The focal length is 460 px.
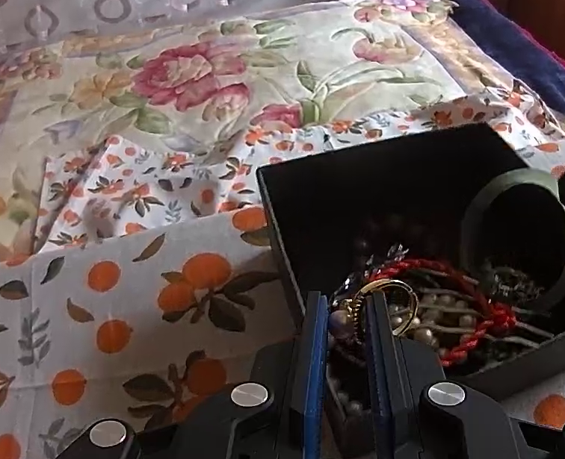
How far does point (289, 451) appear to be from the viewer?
0.242ft

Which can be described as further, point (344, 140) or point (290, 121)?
point (290, 121)

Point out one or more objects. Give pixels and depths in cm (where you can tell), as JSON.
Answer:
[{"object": "green bangle", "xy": [528, 229]}, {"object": "black box", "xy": [348, 192], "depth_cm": 23.0}, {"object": "gold ring", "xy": [382, 285]}, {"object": "orange-print bedsheet", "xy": [169, 281], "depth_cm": 24.9}]

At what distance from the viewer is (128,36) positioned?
1185mm

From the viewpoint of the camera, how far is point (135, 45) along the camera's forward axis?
113.1cm

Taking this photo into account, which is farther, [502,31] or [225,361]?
[502,31]

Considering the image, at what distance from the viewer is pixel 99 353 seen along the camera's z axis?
22.1 cm

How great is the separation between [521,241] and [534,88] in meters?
0.810

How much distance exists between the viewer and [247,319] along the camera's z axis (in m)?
0.228

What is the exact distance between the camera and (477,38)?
1.034 meters

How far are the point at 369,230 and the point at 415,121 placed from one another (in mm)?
599

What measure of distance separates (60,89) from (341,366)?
3.419 feet

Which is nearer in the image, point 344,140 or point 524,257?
point 524,257

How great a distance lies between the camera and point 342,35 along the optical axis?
41.29 inches

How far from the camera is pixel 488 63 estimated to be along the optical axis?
945 mm

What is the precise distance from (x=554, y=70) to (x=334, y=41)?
0.532m

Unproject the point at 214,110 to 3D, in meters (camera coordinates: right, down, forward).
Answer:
(-0.138, -0.232, 0.879)

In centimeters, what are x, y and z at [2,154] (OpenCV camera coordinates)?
(-55.6, -13.2, 77.4)
